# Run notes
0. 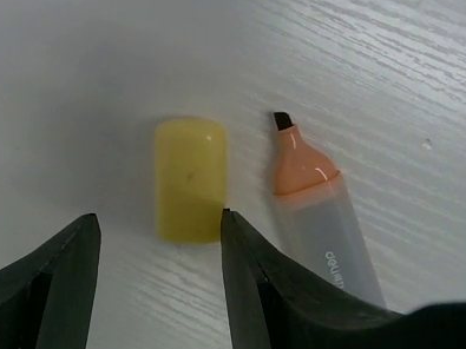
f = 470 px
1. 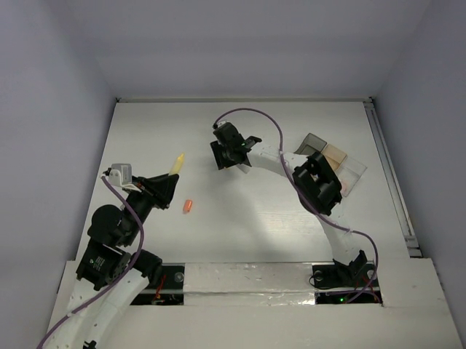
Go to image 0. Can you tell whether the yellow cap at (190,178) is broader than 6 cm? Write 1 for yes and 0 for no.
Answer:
0
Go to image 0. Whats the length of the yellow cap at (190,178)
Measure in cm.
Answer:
About 4.2 cm, I think.
